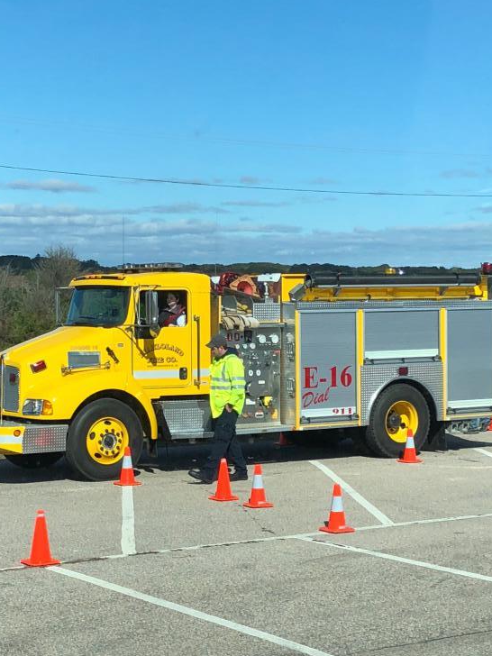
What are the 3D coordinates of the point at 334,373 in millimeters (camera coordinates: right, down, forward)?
(1254, 644, 16141)

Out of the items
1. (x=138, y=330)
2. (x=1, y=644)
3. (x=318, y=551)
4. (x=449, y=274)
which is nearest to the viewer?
(x=1, y=644)

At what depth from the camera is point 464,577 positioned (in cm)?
892

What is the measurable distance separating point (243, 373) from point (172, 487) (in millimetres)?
1764

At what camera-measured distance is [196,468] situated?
1576cm

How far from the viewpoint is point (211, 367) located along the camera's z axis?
14.7 meters

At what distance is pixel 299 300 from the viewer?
16.0 metres

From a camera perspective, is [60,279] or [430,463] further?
[60,279]

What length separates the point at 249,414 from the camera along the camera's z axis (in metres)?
15.6

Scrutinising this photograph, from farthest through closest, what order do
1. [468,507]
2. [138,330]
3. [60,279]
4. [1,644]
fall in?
[60,279] → [138,330] → [468,507] → [1,644]

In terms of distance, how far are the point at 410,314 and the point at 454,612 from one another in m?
9.52

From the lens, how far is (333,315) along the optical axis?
641 inches

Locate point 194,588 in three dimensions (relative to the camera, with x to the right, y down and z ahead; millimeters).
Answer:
(-387, 1951, 8466)

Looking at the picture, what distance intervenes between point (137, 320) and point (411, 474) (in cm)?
413

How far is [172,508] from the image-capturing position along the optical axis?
1220 cm

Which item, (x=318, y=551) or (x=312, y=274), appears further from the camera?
(x=312, y=274)

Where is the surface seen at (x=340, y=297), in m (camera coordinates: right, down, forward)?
(1.35, -0.43, 16.43)

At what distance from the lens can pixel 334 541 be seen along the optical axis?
1048 cm

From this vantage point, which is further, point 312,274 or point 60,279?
point 60,279

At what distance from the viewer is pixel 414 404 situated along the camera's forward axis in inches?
665

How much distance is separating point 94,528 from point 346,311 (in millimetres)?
6523

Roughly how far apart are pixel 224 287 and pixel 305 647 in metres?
9.02

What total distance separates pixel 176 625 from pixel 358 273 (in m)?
9.88
